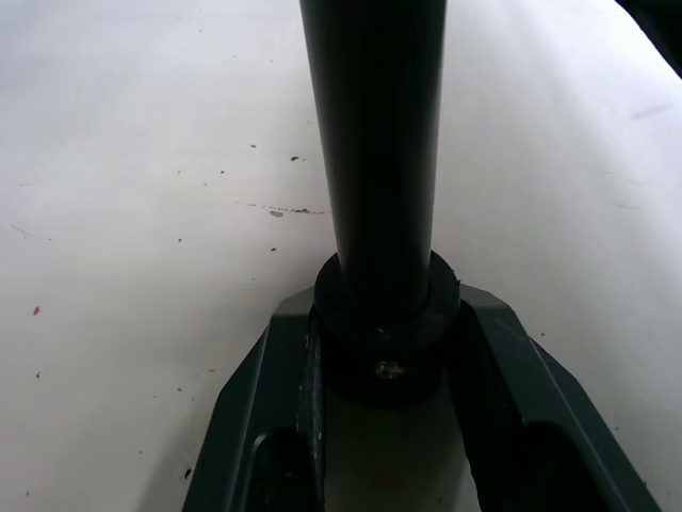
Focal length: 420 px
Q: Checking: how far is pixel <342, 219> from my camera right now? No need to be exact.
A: approx. 0.06 meters
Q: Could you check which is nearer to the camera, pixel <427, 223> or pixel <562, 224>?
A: pixel <427, 223>
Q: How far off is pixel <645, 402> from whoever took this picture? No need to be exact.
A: approx. 0.09 meters
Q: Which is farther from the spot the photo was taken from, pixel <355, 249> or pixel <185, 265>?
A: pixel <185, 265>
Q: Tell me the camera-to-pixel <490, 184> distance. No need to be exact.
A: approx. 0.14 meters
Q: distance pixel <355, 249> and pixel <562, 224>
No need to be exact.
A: approx. 0.09 meters
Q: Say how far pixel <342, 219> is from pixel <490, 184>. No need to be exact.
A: approx. 0.09 meters
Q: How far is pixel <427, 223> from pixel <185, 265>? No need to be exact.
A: approx. 0.08 meters
